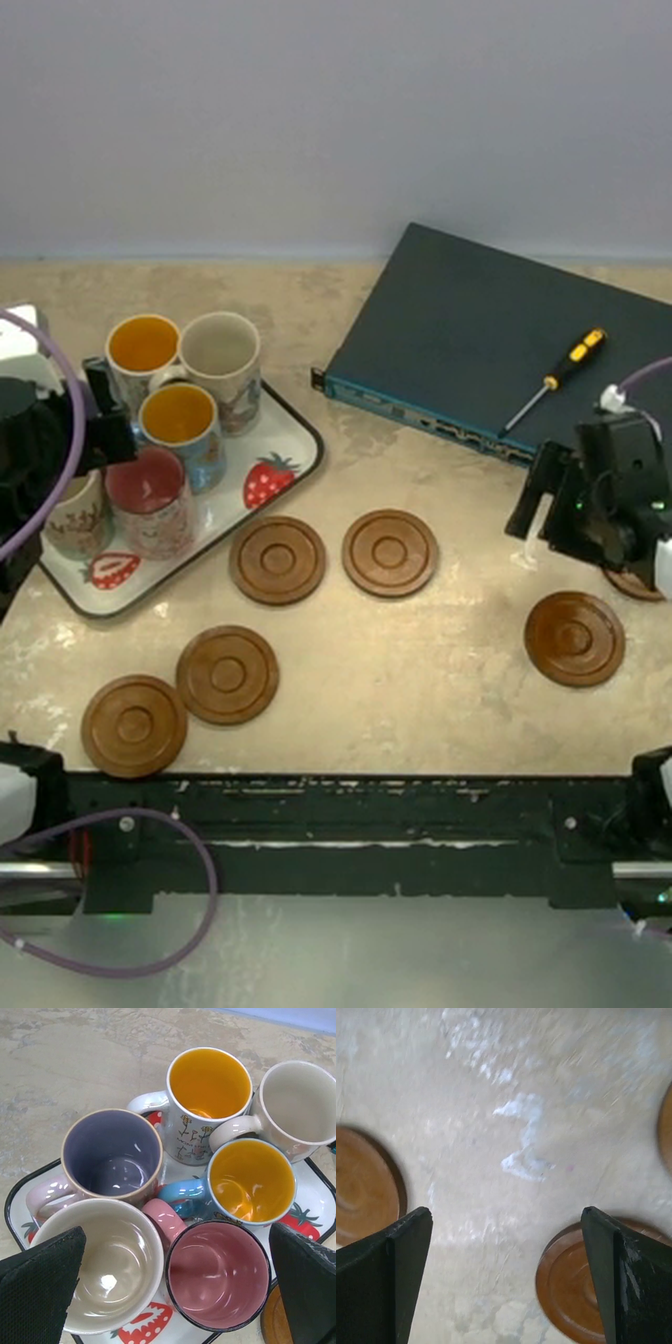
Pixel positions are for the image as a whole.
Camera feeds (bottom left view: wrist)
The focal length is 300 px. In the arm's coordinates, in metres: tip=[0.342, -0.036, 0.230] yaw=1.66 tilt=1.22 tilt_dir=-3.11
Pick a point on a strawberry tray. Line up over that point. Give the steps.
Strawberry tray: pixel (322, 1191)
Where the gripper would land: (165, 1253)
Error right in the image ≈ 0.217 m
Error up in the image ≈ 0.104 m
Image right, in the arm's axes = (cos(yaw), sin(yaw)) = (cos(1.66), sin(1.66)) = (-0.089, 0.996)
Image up, in the arm's axes = (-sin(yaw), cos(yaw)) = (-0.996, -0.089)
Move = error right * image right + error up * image up = 0.217 * (-0.089, 0.996) + 0.104 * (-0.996, -0.089) = (-0.123, 0.207) m
Target = tip + move = (0.342, -0.036) + (-0.123, 0.207) = (0.219, 0.171) m
Distance to move = sqrt((-0.123)^2 + 0.207^2) = 0.241 m
Lined up before moving (within 0.02 m)? 0.241 >= 0.02, so no
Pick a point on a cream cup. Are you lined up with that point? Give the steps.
Cream cup: pixel (108, 1263)
Where the gripper would land: (165, 1253)
Error right in the image ≈ -0.053 m
Error up in the image ≈ 0.004 m
Image right, in the arm's axes = (cos(yaw), sin(yaw)) = (cos(1.66), sin(1.66)) = (-0.089, 0.996)
Image up, in the arm's axes = (-sin(yaw), cos(yaw)) = (-0.996, -0.089)
Move = error right * image right + error up * image up = -0.053 * (-0.089, 0.996) + 0.004 * (-0.996, -0.089) = (0.001, -0.053) m
Target = tip + move = (0.342, -0.036) + (0.001, -0.053) = (0.343, -0.089) m
Distance to move = sqrt(0.001^2 + (-0.053)^2) = 0.053 m
Lined up (within 0.02 m)? 0.053 >= 0.02, so no
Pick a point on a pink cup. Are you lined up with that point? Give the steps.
Pink cup: pixel (217, 1274)
Where the gripper would land: (165, 1253)
Error right in the image ≈ 0.066 m
Error up in the image ≈ -0.006 m
Image right, in the arm's axes = (cos(yaw), sin(yaw)) = (cos(1.66), sin(1.66)) = (-0.089, 0.996)
Image up, in the arm's axes = (-sin(yaw), cos(yaw)) = (-0.996, -0.089)
Move = error right * image right + error up * image up = 0.066 * (-0.089, 0.996) + (-0.006) * (-0.996, -0.089) = (0.000, 0.066) m
Target = tip + move = (0.342, -0.036) + (0.000, 0.066) = (0.342, 0.030) m
Distance to move = sqrt(0.000^2 + 0.066^2) = 0.066 m
Lined up (within 0.02 m)? 0.066 >= 0.02, so no
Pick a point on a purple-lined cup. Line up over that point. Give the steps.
Purple-lined cup: pixel (110, 1155)
Where the gripper would land: (165, 1253)
Error right in the image ≈ -0.059 m
Error up in the image ≈ 0.121 m
Image right, in the arm's axes = (cos(yaw), sin(yaw)) = (cos(1.66), sin(1.66)) = (-0.089, 0.996)
Image up, in the arm's axes = (-sin(yaw), cos(yaw)) = (-0.996, -0.089)
Move = error right * image right + error up * image up = -0.059 * (-0.089, 0.996) + 0.121 * (-0.996, -0.089) = (-0.115, -0.070) m
Target = tip + move = (0.342, -0.036) + (-0.115, -0.070) = (0.227, -0.106) m
Distance to move = sqrt((-0.115)^2 + (-0.070)^2) = 0.135 m
Lined up before moving (within 0.02 m)? 0.135 >= 0.02, so no
